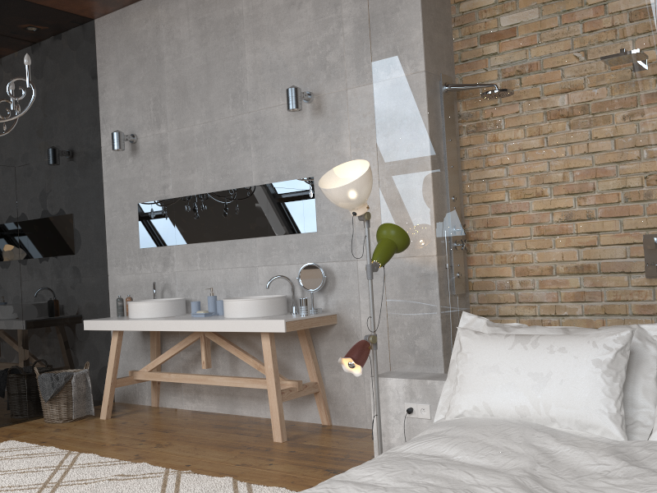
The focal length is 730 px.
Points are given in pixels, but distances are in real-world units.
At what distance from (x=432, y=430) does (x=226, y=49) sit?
355 centimetres

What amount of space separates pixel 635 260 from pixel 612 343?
22.6 inches

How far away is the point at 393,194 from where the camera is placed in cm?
390

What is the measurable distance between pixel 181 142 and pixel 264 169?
0.90m

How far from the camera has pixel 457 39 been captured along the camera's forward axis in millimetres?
3680

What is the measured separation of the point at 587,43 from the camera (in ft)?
10.9

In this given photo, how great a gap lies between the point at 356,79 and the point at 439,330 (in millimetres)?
1875

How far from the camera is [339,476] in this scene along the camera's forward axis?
2.46 m

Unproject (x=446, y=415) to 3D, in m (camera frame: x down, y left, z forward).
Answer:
(0.70, -0.49, 3.06)

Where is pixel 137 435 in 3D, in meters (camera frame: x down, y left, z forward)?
(1.29, 1.30, 4.92)

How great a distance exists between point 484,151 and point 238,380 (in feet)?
7.99

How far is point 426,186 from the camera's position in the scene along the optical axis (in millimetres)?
3790

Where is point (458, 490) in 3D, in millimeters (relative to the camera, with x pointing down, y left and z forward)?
(712, -378, 2134)

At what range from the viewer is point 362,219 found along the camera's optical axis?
3543mm

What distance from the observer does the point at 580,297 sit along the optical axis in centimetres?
335

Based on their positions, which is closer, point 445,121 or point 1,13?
point 445,121

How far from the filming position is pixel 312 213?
4.99 metres

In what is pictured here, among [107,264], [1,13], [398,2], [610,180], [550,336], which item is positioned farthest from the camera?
[107,264]

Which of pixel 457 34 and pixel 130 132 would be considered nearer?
pixel 457 34

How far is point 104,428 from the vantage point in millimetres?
5184

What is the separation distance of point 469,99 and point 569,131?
0.53 metres

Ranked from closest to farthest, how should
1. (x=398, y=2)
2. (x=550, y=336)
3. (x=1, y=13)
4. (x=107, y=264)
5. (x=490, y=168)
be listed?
1. (x=550, y=336)
2. (x=490, y=168)
3. (x=398, y=2)
4. (x=1, y=13)
5. (x=107, y=264)

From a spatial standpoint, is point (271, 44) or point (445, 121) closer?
point (445, 121)
